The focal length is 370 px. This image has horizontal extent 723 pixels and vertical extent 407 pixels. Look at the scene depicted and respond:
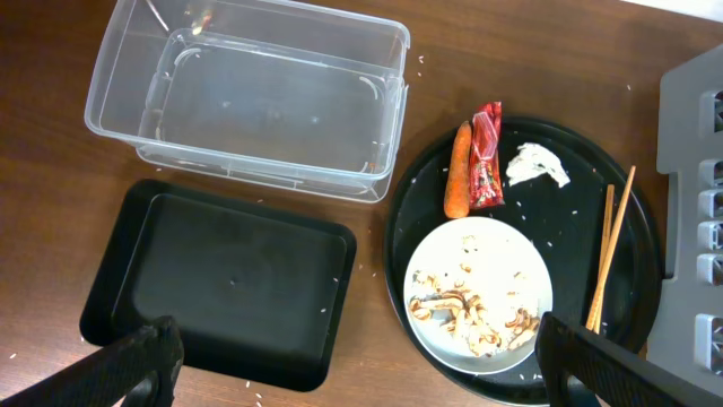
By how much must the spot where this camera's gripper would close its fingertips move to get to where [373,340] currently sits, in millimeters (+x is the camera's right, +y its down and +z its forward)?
(13, 131, 347)

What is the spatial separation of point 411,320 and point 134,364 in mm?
385

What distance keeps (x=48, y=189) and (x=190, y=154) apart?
21.7 cm

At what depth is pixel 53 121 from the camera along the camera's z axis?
461mm

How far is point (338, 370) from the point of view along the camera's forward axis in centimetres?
43.3

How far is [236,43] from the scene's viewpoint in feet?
1.622

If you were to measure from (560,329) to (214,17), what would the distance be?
516mm

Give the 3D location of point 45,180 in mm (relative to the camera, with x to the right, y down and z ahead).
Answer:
(-391, -30, 447)

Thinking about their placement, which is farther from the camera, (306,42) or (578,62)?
(578,62)

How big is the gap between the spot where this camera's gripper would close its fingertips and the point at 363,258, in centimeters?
36.6

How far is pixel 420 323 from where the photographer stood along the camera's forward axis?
44.0 centimetres

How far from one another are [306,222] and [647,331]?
0.449m

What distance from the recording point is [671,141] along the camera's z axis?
504mm

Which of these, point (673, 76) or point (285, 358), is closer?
point (285, 358)

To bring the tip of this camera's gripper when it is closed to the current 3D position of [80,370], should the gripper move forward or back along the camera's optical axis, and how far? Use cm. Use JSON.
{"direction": "back", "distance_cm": 3.0}

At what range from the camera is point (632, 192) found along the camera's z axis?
1.612 ft

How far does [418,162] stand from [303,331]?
25.4cm

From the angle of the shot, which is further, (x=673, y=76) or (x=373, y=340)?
(x=673, y=76)

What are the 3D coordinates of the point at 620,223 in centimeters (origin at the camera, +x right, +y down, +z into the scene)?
(34.6, 2.5, 48.9)

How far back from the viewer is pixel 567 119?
52.7 centimetres

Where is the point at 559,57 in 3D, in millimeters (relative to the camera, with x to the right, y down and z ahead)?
(294, -221, 545)

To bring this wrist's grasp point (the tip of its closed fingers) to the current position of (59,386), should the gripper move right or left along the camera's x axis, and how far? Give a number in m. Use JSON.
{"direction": "left", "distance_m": 0.050}

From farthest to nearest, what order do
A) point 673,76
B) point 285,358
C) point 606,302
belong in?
point 673,76 → point 606,302 → point 285,358

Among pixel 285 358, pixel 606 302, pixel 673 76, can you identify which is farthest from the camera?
pixel 673 76

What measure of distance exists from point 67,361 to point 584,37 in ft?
2.666

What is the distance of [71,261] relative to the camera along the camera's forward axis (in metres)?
0.431

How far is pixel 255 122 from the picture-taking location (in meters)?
0.480
